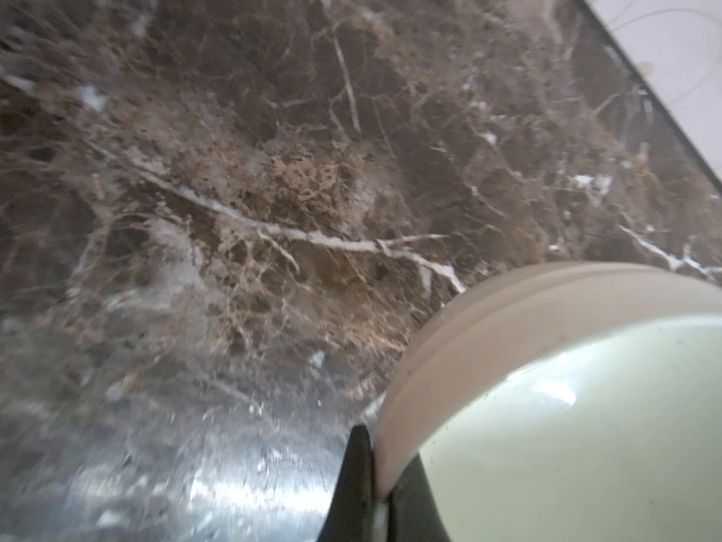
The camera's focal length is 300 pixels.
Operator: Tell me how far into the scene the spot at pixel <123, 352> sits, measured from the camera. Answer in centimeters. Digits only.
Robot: 13.4
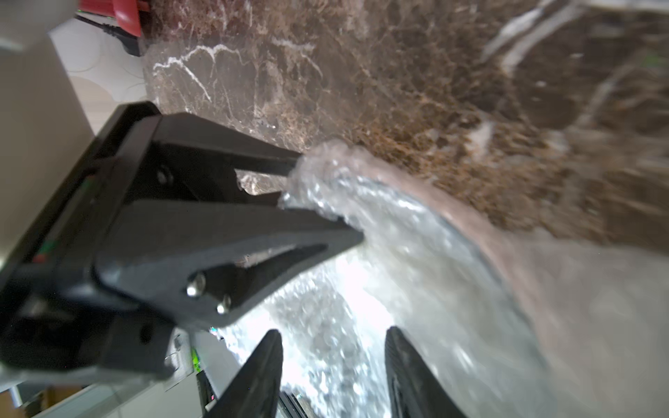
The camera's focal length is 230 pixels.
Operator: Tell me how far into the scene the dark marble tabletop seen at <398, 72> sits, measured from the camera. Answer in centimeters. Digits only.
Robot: 11.7
